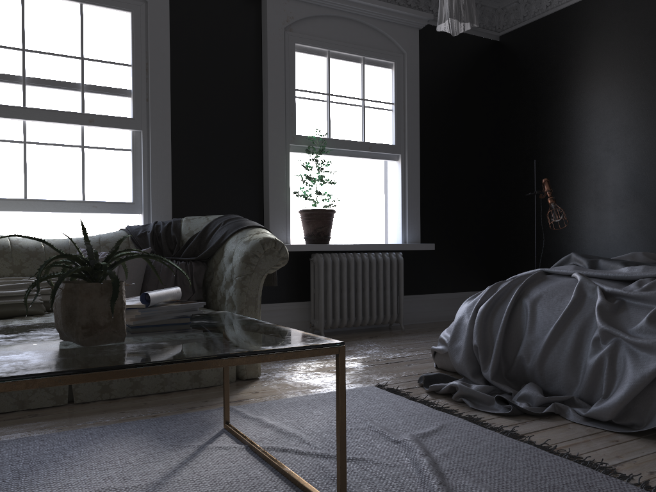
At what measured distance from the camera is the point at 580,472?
2139mm

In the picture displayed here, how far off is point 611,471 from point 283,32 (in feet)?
15.6

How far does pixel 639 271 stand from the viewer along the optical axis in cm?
327

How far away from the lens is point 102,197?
4.82 meters

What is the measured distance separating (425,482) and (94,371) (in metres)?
1.23

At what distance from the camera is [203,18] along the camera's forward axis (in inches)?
208

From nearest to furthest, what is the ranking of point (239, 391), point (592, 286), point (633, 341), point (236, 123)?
point (633, 341), point (592, 286), point (239, 391), point (236, 123)

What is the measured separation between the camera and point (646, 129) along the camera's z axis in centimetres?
553

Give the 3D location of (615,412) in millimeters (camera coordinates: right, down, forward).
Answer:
(1337, 722, 2637)

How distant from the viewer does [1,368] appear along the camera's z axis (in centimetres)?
141

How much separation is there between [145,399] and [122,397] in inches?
6.2

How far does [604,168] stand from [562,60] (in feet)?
4.49

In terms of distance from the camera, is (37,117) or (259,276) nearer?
(259,276)

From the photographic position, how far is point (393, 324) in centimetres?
632

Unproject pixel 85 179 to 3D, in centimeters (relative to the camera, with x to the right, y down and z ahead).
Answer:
(-203, -66, 476)

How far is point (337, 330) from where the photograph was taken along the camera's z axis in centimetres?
597

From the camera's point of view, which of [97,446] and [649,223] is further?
[649,223]

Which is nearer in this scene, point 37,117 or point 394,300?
point 37,117

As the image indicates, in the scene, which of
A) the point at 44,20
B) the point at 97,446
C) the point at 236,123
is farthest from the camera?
the point at 236,123

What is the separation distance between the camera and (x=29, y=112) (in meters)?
4.48

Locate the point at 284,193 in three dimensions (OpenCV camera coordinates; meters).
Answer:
(-0.43, -0.62, 5.54)

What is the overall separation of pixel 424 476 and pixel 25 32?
4472mm

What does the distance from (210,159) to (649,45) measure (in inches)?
172
